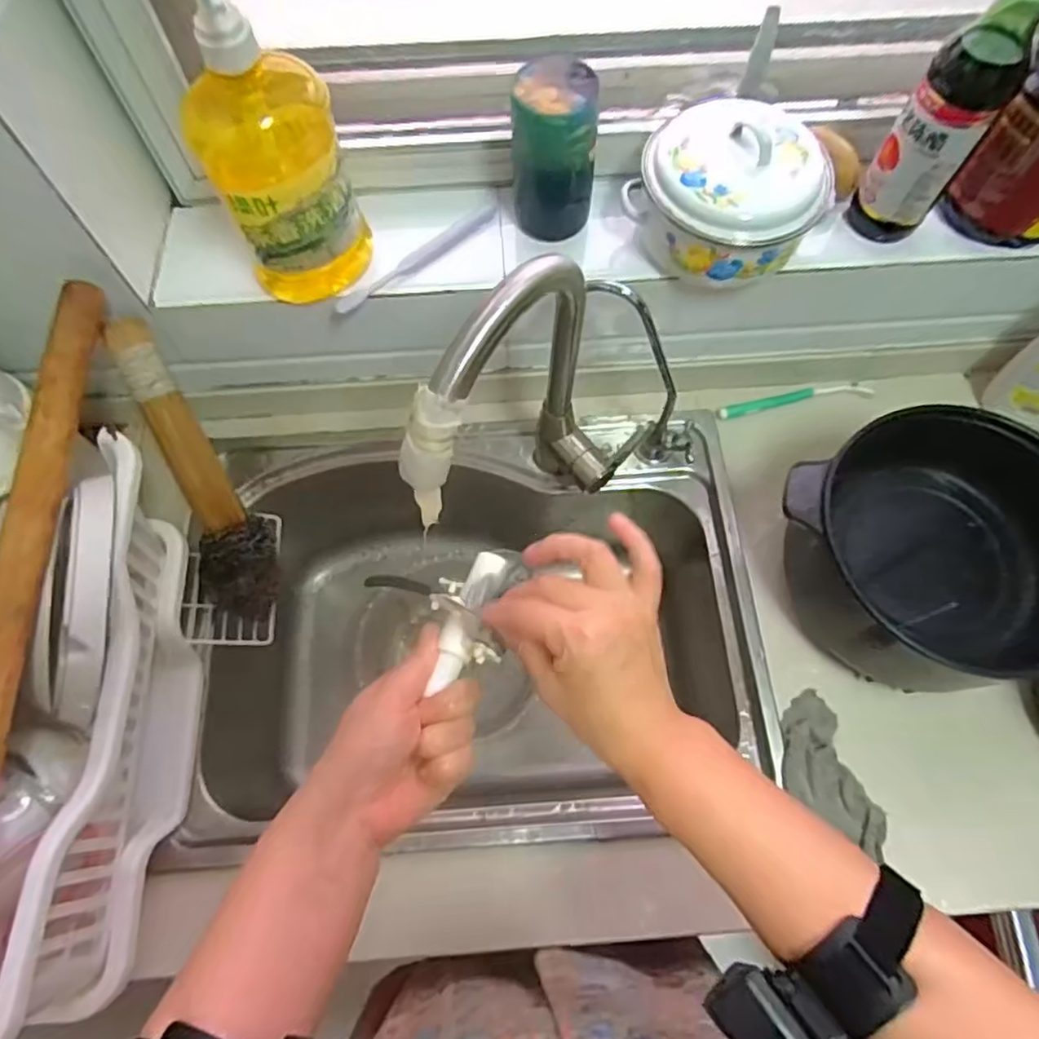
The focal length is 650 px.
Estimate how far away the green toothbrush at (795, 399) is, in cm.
76.7
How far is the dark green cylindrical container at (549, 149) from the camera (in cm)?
56.9
